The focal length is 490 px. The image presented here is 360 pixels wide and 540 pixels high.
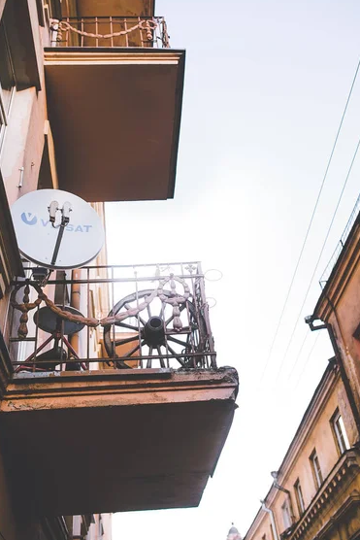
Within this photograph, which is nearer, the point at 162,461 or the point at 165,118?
the point at 162,461

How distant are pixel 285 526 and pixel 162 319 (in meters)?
20.6

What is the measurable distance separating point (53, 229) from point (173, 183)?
4630mm

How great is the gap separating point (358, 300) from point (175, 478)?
9002 mm

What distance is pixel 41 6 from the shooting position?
617 centimetres

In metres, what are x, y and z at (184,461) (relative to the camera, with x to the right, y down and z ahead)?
(0.05, 1.99, 5.11)

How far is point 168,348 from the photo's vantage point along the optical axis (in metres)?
4.81

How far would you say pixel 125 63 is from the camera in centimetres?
684

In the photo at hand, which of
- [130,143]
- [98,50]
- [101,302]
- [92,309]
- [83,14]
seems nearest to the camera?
[98,50]

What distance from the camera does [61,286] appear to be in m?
8.58

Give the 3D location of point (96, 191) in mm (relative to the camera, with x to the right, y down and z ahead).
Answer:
(-1581, -1480, 9205)

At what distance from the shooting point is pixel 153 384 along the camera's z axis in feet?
14.0

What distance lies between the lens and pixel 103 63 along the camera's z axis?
22.2 feet

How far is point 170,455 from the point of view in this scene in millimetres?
4975

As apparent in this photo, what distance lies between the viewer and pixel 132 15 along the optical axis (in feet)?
34.0

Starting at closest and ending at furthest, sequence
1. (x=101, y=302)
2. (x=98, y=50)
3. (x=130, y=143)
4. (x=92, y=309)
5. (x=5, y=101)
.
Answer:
(x=5, y=101)
(x=98, y=50)
(x=130, y=143)
(x=92, y=309)
(x=101, y=302)

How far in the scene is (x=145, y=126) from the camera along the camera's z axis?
7849 millimetres

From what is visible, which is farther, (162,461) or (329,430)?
(329,430)

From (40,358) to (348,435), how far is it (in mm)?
11854

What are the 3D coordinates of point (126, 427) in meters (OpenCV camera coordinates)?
(-0.48, 1.42, 4.41)

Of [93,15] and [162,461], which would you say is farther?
[93,15]

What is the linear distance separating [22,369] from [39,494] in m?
1.42

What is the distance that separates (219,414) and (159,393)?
1.97 feet
